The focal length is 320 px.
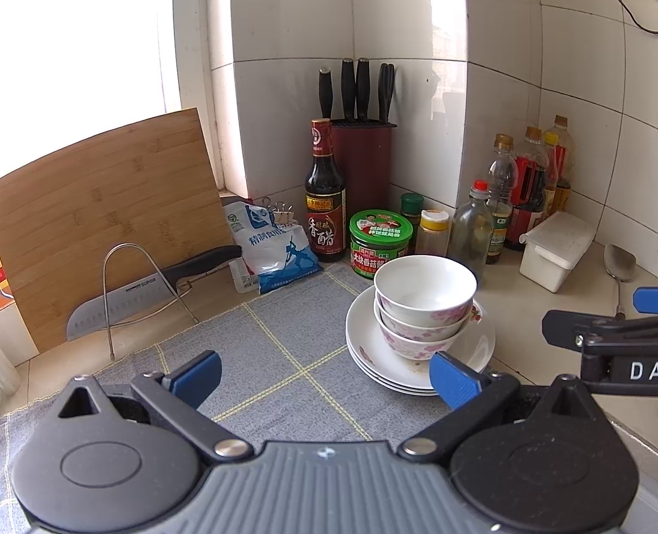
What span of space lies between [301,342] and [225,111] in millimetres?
411

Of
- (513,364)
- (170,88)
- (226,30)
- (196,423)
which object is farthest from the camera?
(170,88)

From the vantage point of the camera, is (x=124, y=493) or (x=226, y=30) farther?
(x=226, y=30)

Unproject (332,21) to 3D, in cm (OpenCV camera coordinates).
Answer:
(0.8, -47.0, 47.8)

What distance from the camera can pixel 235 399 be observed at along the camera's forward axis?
33.5 cm

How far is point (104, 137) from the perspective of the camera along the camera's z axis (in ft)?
1.111

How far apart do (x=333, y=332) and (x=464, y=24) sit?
0.501 meters

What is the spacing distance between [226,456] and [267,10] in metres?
0.585

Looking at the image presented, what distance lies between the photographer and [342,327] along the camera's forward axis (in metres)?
0.433

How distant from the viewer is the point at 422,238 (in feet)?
1.711

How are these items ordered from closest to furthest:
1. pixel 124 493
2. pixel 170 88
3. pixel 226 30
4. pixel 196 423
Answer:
pixel 124 493, pixel 196 423, pixel 226 30, pixel 170 88

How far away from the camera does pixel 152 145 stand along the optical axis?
0.387 metres

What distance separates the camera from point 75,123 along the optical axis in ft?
1.352

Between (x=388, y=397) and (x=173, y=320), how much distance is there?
0.332 meters

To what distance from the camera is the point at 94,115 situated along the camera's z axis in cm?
43.7

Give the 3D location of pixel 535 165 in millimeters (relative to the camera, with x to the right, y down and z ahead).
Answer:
(401, -200, 506)

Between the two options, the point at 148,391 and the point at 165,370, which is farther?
the point at 165,370

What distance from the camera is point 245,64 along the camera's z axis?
43.1 cm

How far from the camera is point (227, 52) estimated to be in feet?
1.373

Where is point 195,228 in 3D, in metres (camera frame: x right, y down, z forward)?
(-0.199, -0.059, 0.447)

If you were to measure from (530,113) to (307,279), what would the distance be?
0.655 meters

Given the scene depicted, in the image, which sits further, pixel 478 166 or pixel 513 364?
pixel 478 166

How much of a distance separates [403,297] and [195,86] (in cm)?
50.2
